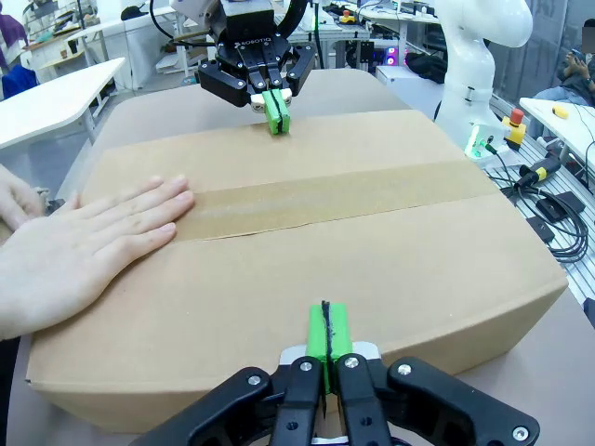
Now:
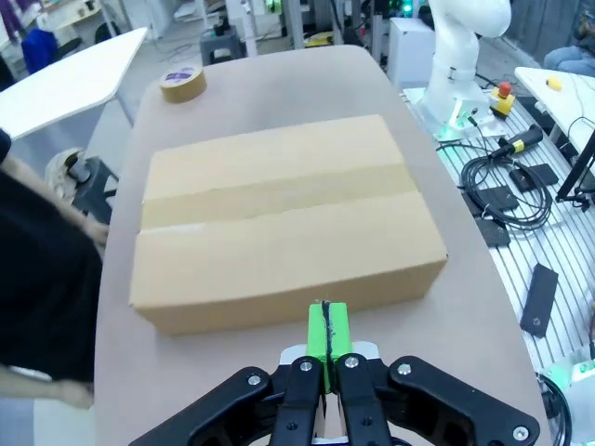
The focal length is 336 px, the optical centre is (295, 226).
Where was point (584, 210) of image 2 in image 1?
out of view
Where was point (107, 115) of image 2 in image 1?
[80, 162]
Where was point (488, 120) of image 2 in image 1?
[503, 150]
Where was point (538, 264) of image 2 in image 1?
[588, 299]
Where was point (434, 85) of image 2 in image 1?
[448, 108]
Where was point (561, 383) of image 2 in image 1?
out of view
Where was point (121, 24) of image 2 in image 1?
hidden
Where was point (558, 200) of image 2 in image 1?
out of view
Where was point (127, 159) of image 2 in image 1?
[79, 178]
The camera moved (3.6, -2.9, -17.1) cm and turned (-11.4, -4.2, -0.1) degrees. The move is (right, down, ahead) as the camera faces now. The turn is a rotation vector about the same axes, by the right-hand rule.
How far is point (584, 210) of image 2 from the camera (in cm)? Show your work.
Match in image 1: out of view, so can't triangulate
Depth ≈ 62.1 cm
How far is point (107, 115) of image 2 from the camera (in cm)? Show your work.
Match in image 1: (80, 162)
Lens distortion: too large to triangulate
Depth ≈ 223.9 cm
